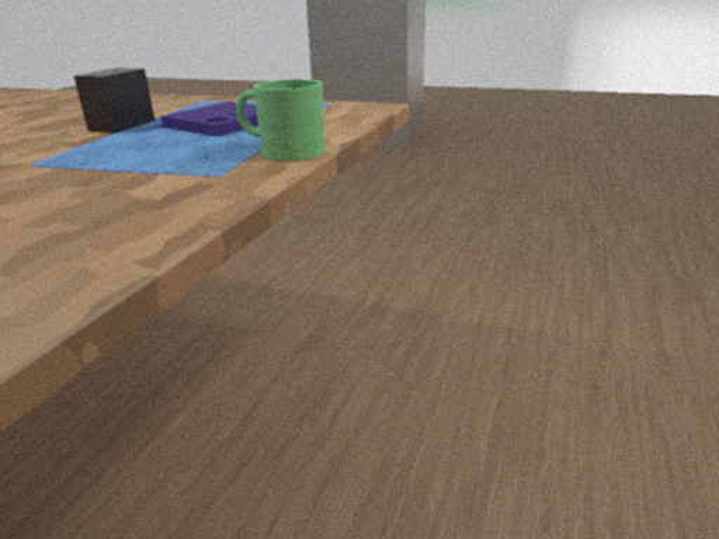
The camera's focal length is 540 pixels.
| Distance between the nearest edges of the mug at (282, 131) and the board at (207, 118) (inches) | 2.8 inches |
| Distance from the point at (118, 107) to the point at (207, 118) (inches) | 5.0 inches |
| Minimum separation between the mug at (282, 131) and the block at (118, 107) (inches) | 8.5 inches |
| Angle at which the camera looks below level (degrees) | 27 degrees |
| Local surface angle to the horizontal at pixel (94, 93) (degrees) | 90 degrees |
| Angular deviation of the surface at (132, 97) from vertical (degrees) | 0 degrees |
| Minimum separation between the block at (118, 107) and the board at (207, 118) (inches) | 1.7 inches |
